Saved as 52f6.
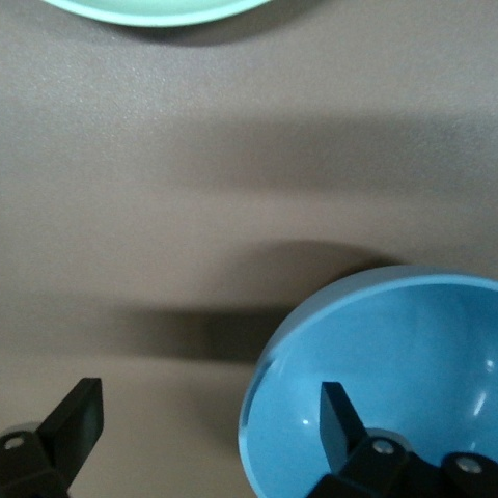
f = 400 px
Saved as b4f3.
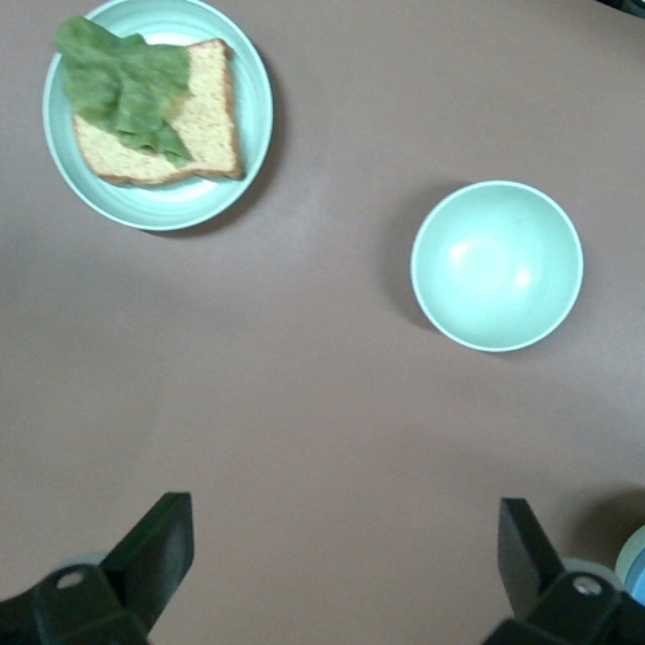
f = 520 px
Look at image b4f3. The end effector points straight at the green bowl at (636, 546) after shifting 23 cm to the right and 15 cm down.
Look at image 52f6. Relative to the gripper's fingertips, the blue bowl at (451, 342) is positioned 11 cm to the right, 2 cm up and 3 cm forward.
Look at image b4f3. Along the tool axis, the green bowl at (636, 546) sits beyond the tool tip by 26 cm.
